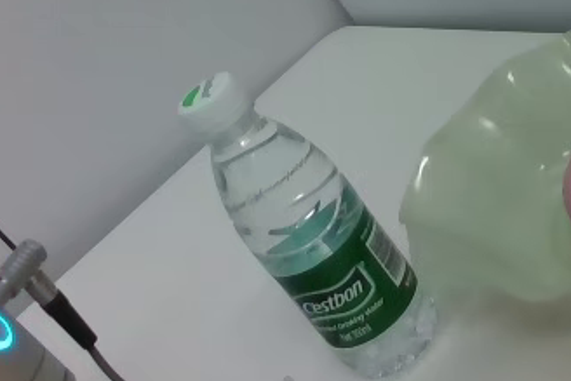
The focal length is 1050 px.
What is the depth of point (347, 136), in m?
0.809
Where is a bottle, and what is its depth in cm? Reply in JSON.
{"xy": [300, 216], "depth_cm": 50.6}
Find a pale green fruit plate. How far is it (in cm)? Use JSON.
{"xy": [484, 218], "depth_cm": 57.3}
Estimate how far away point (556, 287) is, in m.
0.472
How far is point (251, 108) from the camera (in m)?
0.503
